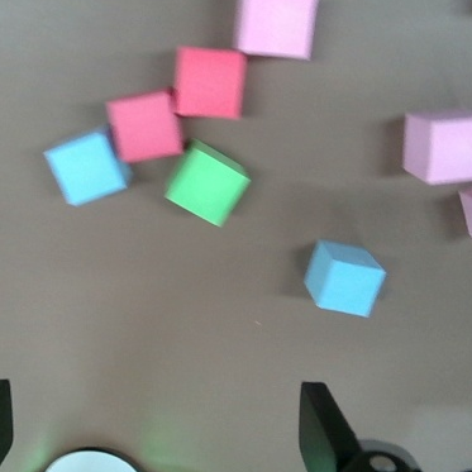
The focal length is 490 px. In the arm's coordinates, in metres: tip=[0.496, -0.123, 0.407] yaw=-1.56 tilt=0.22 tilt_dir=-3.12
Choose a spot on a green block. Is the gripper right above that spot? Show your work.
Green block: pixel (209, 181)
Spot straight below the gripper: (174, 177)
Gap right in the picture ≈ 0.035 m
Gap up in the picture ≈ -0.002 m
Picture right, in the arm's axes = (cos(yaw), sin(yaw)) = (cos(-1.56), sin(-1.56)) = (0.011, -1.000)
Picture up, in the arm's axes = (-sin(yaw), cos(yaw)) = (1.000, 0.011)
Move = gap right · picture right + gap up · picture up = 0.035 · (0.011, -1.000) + (-0.002) · (1.000, 0.011) = (-0.002, -0.035) m
Target = tip + move = (0.496, -0.123) + (-0.002, -0.035) = (0.494, -0.158) m
Distance to move = √((-0.002)² + (-0.035)²) = 0.035 m
Lined up (within 0.02 m)? 0.035 ≥ 0.02, so no
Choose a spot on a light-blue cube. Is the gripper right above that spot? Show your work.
Light-blue cube: pixel (343, 276)
Spot straight below the gripper: (174, 177)
Gap right in the picture ≈ 0.183 m
Gap up in the picture ≈ -0.112 m
Picture right, in the arm's axes = (cos(yaw), sin(yaw)) = (cos(-1.56), sin(-1.56)) = (0.011, -1.000)
Picture up, in the arm's axes = (-sin(yaw), cos(yaw)) = (1.000, 0.011)
Move = gap right · picture right + gap up · picture up = 0.183 · (0.011, -1.000) + (-0.112) · (1.000, 0.011) = (-0.110, -0.184) m
Target = tip + move = (0.496, -0.123) + (-0.110, -0.184) = (0.386, -0.307) m
Distance to move = √((-0.110)² + (-0.184)²) = 0.214 m
Lined up (within 0.02 m)? 0.214 ≥ 0.02, so no
